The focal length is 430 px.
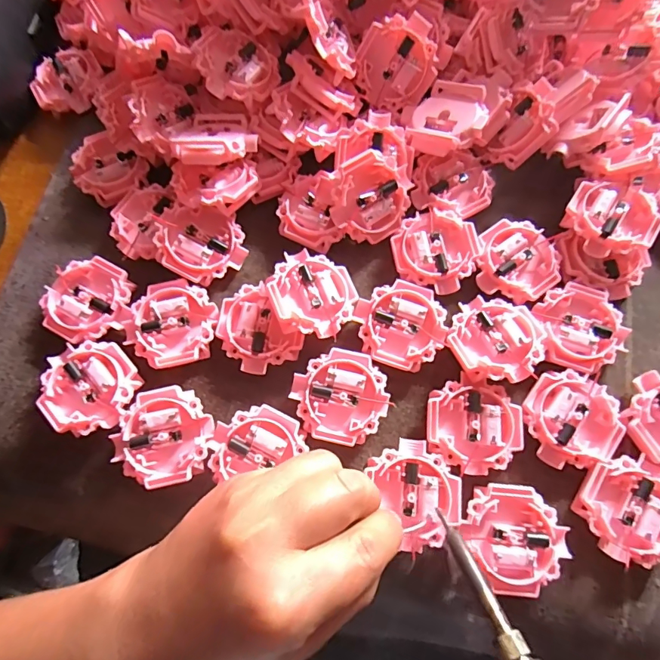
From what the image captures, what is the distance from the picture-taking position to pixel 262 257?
28.2cm

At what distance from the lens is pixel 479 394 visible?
0.243 m

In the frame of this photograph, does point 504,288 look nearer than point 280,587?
No

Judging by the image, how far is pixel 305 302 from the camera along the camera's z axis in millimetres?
255

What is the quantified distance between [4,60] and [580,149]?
0.394 meters

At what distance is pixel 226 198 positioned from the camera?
26.0 centimetres

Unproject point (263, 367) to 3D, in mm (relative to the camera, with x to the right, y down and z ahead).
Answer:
(-39, 22, 250)

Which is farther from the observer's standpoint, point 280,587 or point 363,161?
point 363,161

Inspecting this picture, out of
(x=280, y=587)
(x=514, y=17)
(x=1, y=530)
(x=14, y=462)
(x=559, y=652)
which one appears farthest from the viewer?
(x=1, y=530)

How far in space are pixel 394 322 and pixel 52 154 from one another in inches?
11.21

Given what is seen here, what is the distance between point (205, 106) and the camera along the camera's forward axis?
29.9 cm

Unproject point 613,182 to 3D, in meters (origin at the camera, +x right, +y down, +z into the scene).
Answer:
(0.180, -0.094, 0.270)

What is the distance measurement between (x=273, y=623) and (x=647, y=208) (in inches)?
11.89

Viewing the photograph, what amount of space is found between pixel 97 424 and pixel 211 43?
24.5 centimetres

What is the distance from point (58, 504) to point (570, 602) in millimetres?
295

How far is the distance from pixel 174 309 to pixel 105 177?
0.360ft

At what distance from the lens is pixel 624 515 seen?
0.745ft

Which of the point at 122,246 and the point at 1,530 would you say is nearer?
the point at 122,246

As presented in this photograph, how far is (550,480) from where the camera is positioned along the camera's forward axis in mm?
243

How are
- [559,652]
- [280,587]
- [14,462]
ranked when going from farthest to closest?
[14,462]
[559,652]
[280,587]

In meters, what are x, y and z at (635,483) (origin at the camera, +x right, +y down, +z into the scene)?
(0.165, 0.083, 0.230)

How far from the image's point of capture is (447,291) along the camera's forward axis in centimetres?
26.2

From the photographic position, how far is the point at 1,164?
1.021ft
